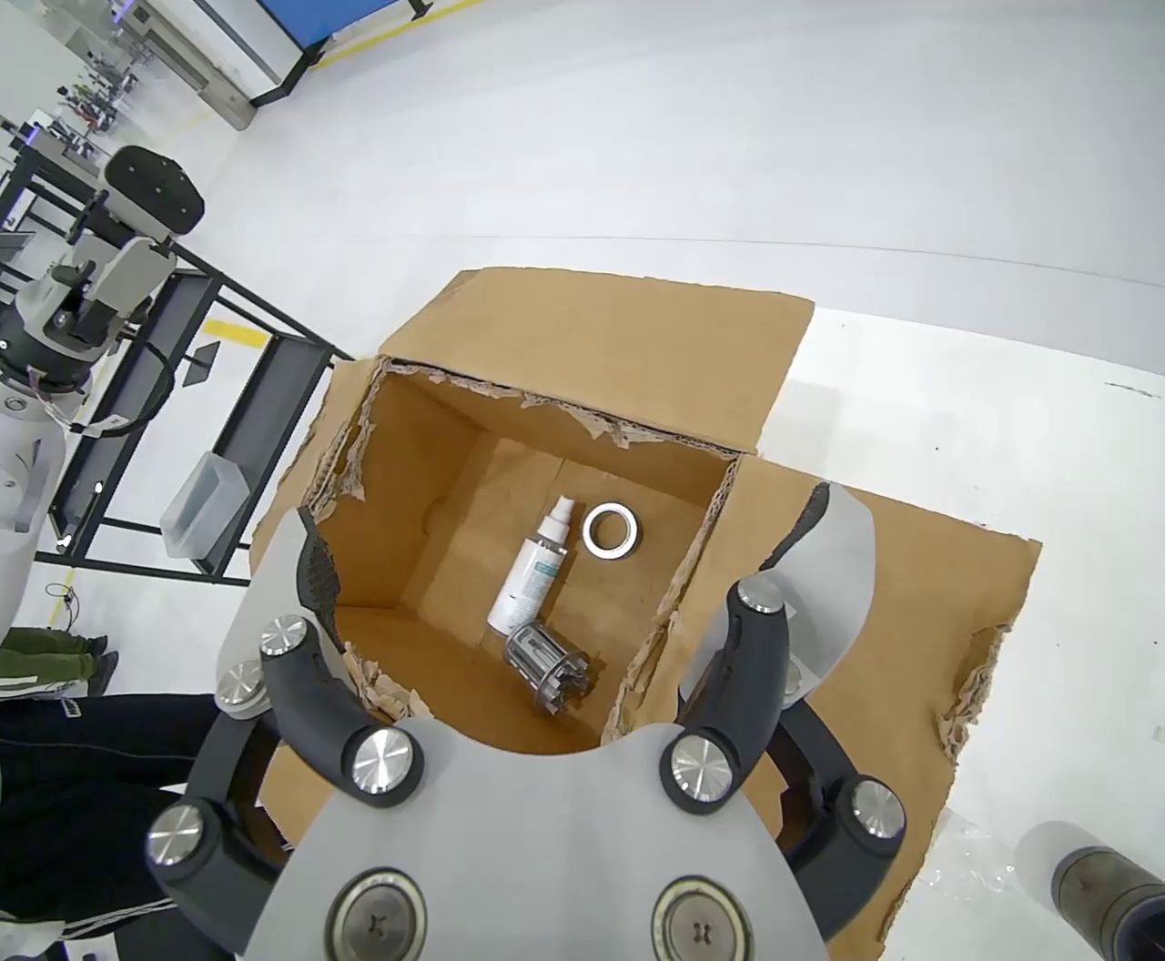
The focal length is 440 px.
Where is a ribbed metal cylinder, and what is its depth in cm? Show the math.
Location: (549, 666)
Edges: (525, 625), (573, 698)
Size in the image = √((573 - 525)² + (698 - 625)²) = 87 px
Physical size ≈ 6.9 cm
Depth = focal length · physical size / size in the image = 440 · 6.9 / 87 = 34.9 cm
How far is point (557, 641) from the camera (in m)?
0.368
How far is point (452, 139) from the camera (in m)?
1.994
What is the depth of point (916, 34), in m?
1.101
